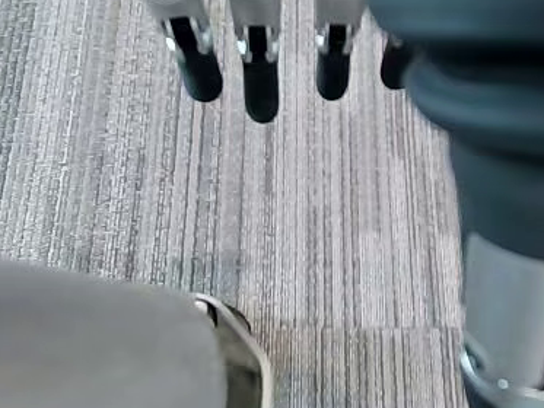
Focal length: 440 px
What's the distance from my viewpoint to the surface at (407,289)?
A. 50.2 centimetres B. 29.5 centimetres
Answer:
A
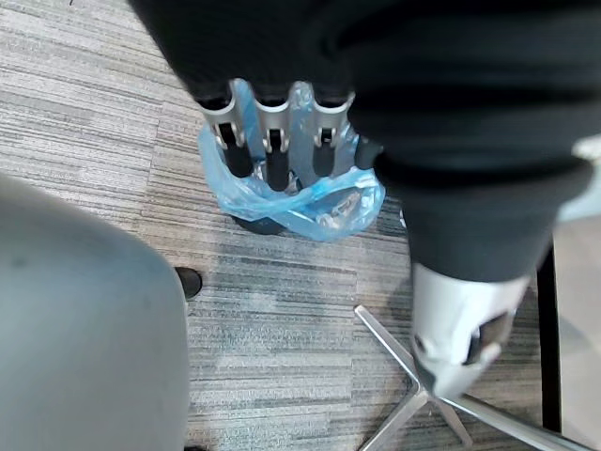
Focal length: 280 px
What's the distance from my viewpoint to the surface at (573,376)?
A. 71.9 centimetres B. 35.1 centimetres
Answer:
A
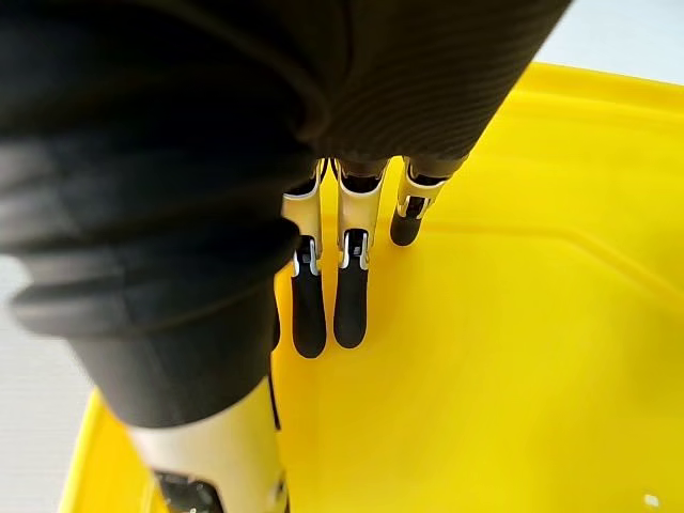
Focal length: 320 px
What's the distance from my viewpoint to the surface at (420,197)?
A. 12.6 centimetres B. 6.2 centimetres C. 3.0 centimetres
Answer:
A
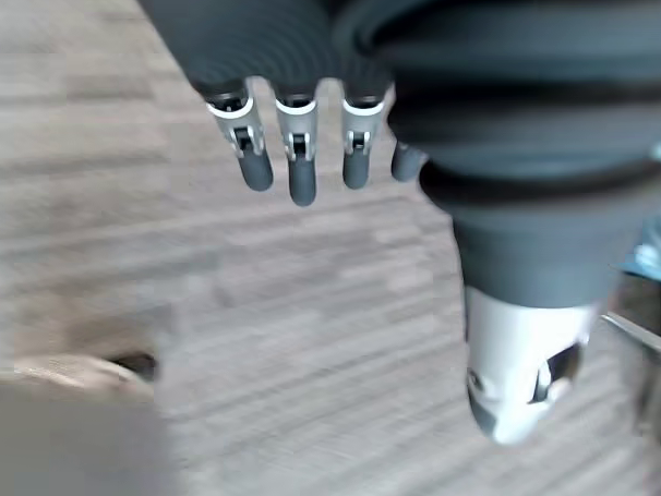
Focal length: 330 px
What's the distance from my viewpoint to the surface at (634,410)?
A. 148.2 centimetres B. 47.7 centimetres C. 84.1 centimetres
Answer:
C
